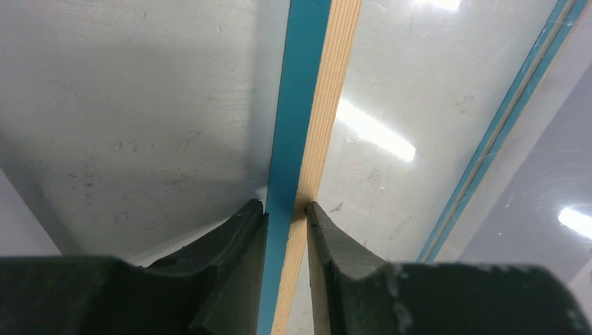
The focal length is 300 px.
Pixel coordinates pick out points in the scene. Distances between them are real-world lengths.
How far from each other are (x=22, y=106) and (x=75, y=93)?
1.2 cm

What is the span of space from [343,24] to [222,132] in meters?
0.062

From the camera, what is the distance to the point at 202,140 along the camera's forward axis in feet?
0.374

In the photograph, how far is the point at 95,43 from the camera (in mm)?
78

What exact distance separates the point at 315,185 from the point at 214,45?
3.20 inches

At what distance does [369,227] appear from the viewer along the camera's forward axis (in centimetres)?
27.3

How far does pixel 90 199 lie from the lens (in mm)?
98

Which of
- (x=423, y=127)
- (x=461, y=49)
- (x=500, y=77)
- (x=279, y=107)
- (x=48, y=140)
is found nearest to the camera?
(x=48, y=140)

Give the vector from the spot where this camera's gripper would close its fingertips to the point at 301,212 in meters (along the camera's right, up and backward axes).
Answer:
(0.009, -0.004, -0.007)

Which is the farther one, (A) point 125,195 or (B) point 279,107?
(B) point 279,107

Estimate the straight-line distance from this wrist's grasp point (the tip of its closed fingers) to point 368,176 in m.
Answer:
0.091

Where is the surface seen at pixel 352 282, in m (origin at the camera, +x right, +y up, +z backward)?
(0.008, -0.015, -0.041)

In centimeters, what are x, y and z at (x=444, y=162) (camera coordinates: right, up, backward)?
(15.8, 0.9, -31.6)

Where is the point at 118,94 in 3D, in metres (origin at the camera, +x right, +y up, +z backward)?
(-0.051, 0.022, -0.088)

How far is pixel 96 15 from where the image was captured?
75 millimetres

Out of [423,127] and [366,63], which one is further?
[423,127]

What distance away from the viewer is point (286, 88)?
0.123 m

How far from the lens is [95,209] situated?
0.333 feet

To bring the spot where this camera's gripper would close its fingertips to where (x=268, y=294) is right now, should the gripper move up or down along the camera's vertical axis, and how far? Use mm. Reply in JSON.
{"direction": "down", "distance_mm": 59}

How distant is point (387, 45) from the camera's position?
154 mm

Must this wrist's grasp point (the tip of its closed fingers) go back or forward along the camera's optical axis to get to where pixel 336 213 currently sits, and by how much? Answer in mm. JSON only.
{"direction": "forward", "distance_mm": 67}

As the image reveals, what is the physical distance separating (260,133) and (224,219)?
4.6 cm

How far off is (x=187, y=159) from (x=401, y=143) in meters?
0.163

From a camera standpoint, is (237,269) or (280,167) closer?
(237,269)

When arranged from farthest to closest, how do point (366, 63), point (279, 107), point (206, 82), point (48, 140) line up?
point (366, 63) > point (279, 107) > point (206, 82) > point (48, 140)

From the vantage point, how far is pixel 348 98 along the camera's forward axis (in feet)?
0.514

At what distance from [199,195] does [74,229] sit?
4.4 cm
